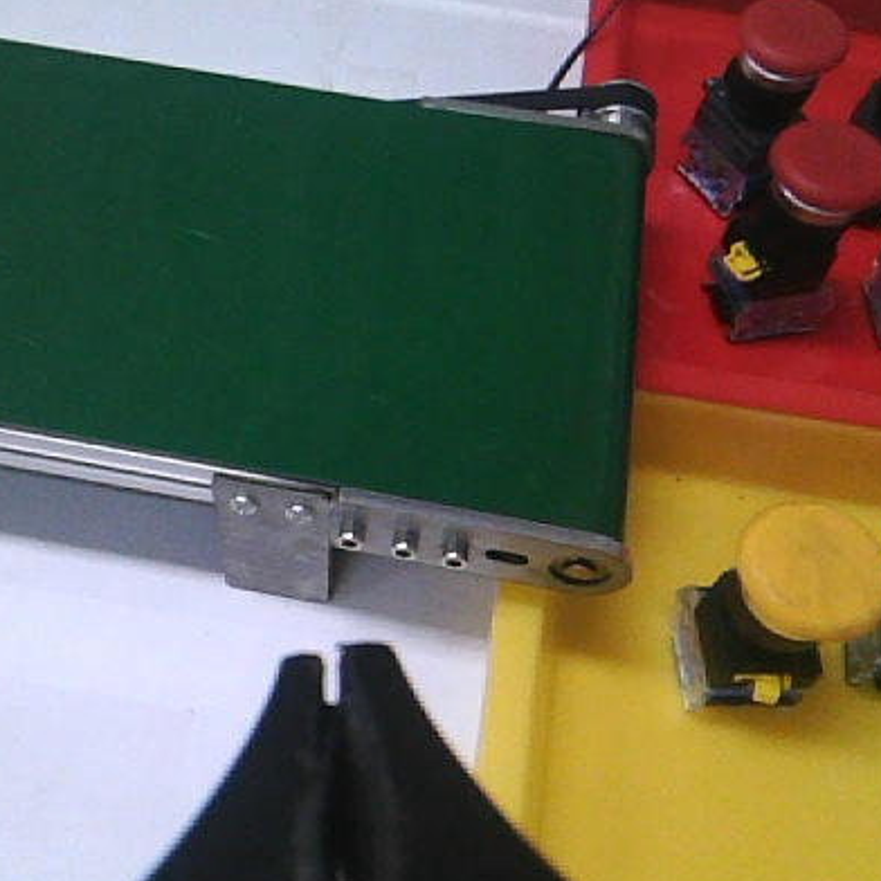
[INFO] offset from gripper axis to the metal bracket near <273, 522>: left: 20 mm, down: 61 mm
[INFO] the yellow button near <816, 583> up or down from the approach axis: down
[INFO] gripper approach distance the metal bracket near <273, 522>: 185 mm
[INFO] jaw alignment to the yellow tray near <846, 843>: right: 142 mm, down: 148 mm
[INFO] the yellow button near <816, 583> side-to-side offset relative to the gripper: right: 116 mm
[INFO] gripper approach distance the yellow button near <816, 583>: 147 mm
